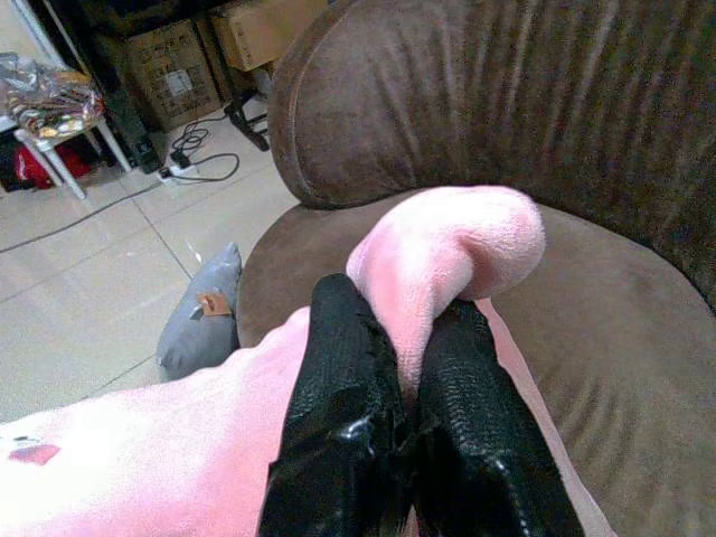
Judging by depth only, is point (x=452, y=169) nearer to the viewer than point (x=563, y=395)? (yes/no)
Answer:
no
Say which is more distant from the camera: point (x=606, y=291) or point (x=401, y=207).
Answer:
point (x=606, y=291)
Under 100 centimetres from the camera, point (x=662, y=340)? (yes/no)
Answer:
yes
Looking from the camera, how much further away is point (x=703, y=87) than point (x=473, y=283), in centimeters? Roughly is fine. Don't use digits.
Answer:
forty-three centimetres
